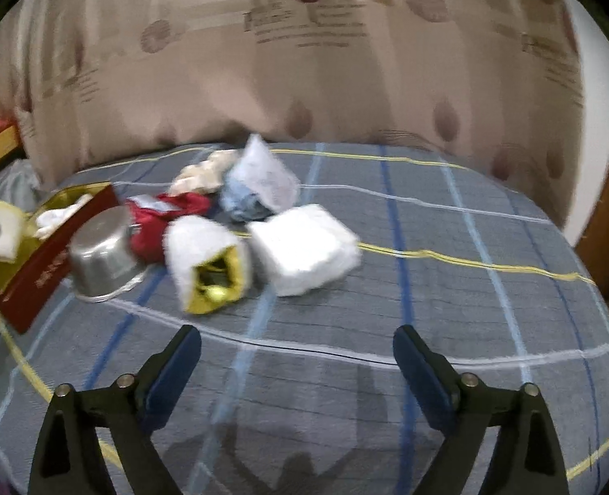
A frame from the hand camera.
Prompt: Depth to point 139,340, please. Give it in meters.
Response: Close to 0.147 meters.

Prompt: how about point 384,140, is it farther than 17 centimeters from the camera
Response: yes

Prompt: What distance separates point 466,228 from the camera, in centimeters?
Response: It's roughly 25.6 centimeters from the lens.

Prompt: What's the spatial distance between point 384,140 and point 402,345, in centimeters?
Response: It comes to 40.0 centimeters.

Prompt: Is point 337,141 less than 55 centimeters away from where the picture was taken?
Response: yes

